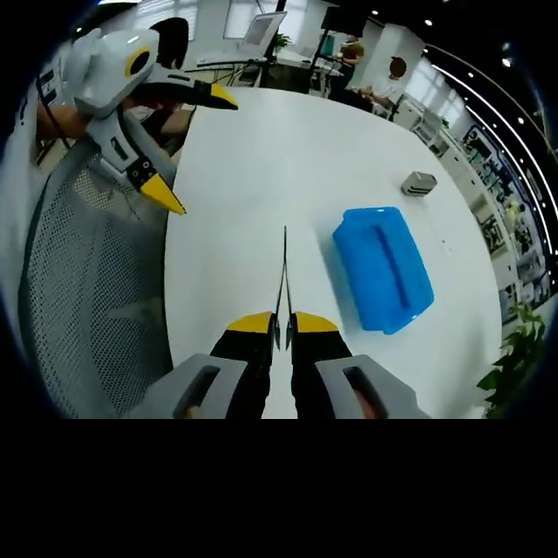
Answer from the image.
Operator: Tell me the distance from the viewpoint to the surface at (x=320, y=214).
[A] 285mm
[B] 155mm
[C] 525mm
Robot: A
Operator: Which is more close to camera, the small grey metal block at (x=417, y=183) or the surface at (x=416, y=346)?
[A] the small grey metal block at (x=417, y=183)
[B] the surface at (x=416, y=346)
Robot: B
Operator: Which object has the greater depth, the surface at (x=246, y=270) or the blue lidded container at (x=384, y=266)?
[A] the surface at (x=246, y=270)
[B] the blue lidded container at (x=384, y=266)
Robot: B
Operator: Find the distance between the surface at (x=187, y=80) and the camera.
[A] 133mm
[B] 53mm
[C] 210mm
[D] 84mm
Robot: A
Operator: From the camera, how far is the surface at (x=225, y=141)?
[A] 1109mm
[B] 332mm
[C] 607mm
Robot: B
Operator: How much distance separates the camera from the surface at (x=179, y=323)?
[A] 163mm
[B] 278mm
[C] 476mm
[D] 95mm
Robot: A
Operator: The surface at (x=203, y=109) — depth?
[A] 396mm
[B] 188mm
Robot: A
